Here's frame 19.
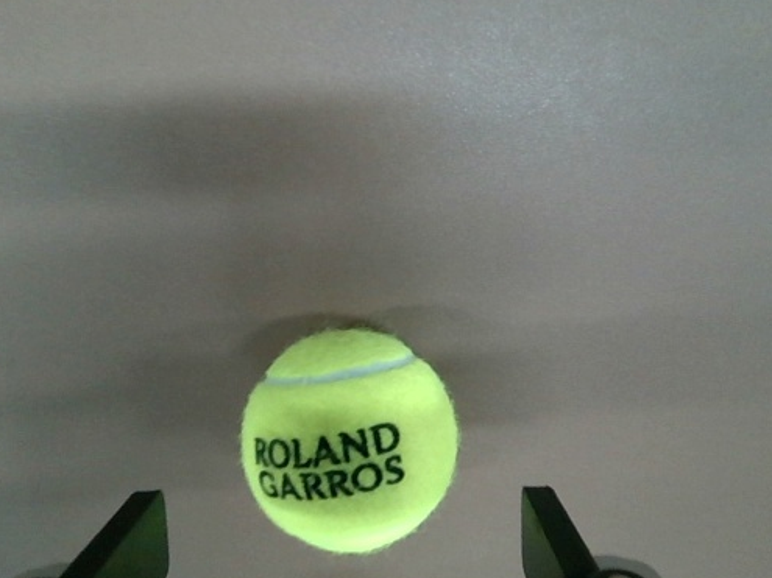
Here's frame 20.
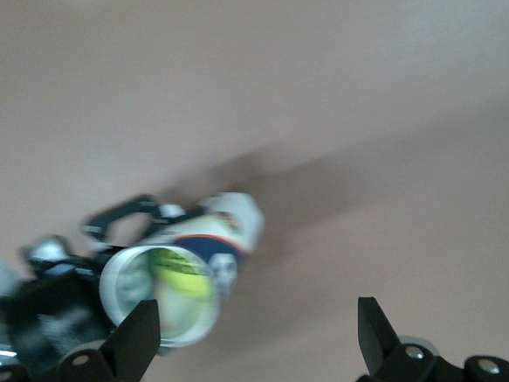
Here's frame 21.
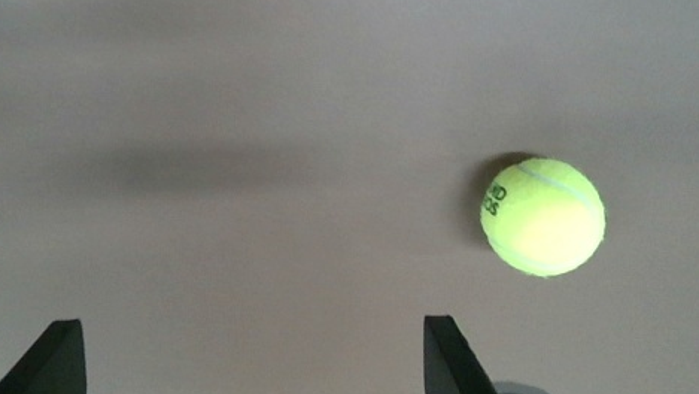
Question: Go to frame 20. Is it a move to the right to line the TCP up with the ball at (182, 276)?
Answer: No.

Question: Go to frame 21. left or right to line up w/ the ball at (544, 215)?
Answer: I'm going with right.

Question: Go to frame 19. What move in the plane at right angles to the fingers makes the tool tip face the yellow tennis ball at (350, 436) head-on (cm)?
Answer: About 0.2 centimetres to the right and 1.7 centimetres up.

